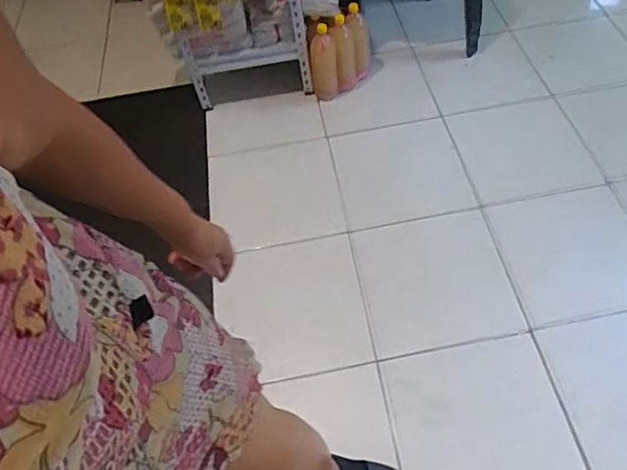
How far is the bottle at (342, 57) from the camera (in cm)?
181.1
